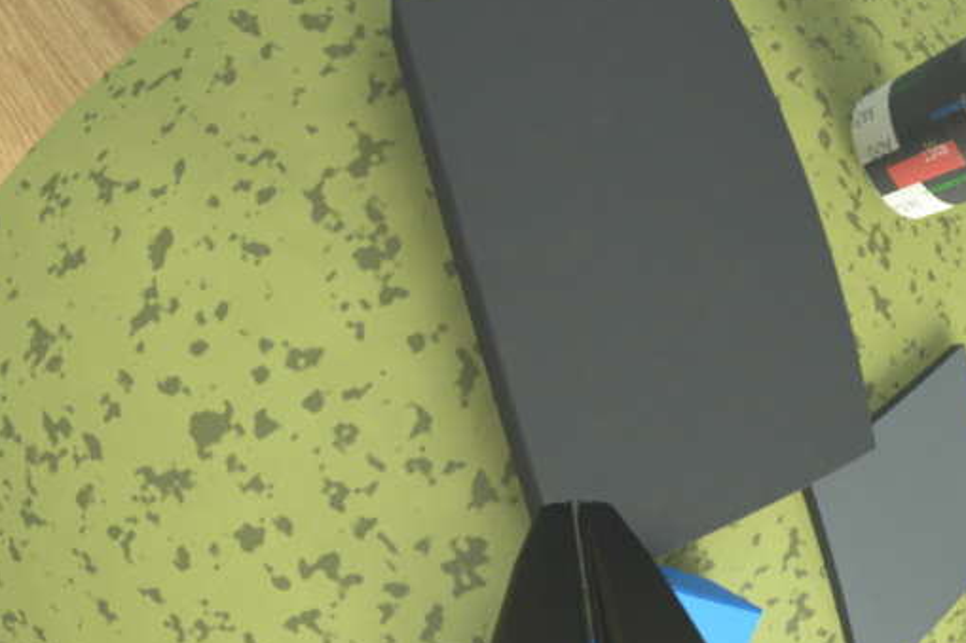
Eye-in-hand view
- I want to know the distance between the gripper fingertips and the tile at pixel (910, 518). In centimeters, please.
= 15.5
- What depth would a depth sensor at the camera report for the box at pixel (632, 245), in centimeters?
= 13.1
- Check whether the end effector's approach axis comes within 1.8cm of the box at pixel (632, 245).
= No.
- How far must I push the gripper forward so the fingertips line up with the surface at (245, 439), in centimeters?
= 3.5
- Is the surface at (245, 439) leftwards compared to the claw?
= Yes.
